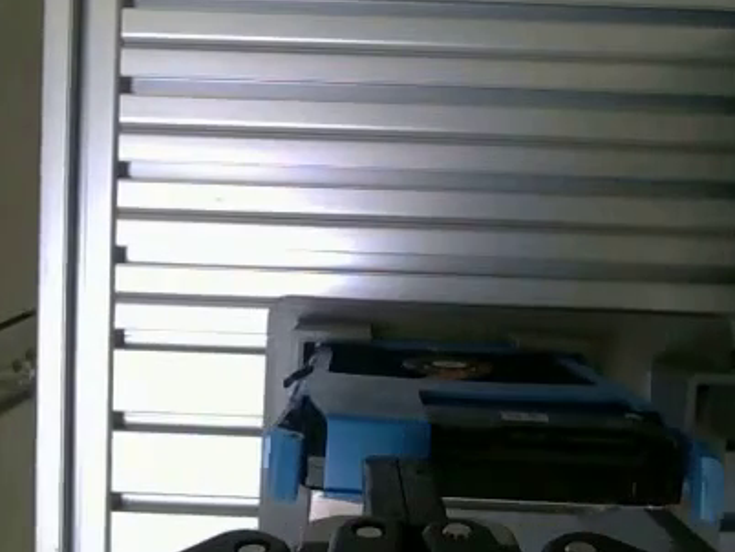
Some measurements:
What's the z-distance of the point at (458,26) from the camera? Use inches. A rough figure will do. 13in
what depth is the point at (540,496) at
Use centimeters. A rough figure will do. 19cm
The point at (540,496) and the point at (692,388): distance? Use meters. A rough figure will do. 0.15m
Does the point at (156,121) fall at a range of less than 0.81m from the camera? yes
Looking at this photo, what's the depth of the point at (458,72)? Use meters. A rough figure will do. 0.33m
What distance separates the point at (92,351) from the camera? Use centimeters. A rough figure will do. 33cm
